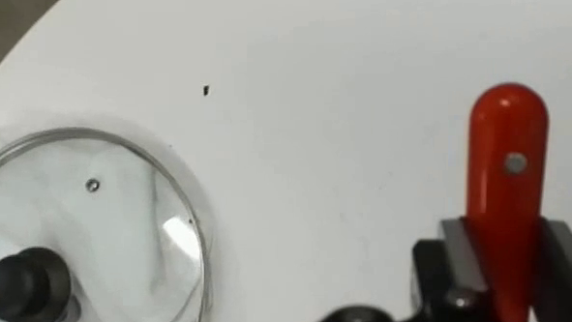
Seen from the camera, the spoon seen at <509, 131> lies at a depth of 14.9 cm.
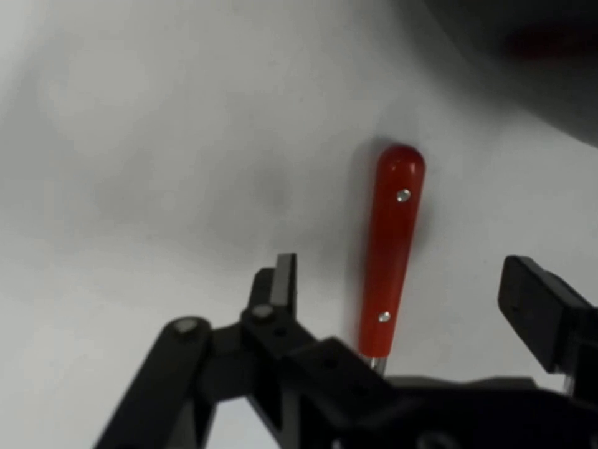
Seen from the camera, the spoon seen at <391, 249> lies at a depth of 17.4 cm.
